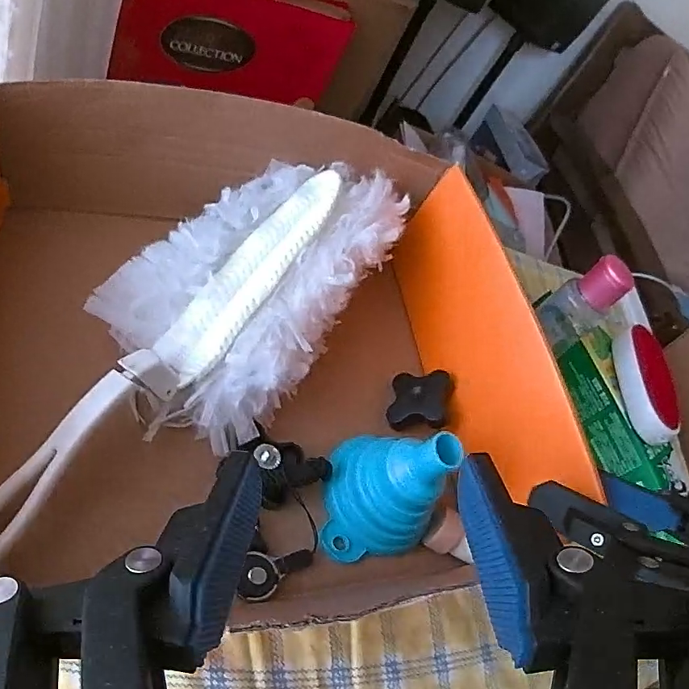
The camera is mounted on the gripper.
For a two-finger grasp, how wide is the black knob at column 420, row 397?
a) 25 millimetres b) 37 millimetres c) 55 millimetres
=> b)
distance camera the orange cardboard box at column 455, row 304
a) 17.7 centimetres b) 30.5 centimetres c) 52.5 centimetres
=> b)
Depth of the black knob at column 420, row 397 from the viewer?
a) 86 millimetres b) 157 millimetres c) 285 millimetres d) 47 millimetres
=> c)
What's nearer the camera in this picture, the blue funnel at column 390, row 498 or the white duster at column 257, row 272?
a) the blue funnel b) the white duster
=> a)
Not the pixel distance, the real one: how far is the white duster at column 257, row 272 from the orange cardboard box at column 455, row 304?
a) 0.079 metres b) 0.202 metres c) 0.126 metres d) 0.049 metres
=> c)
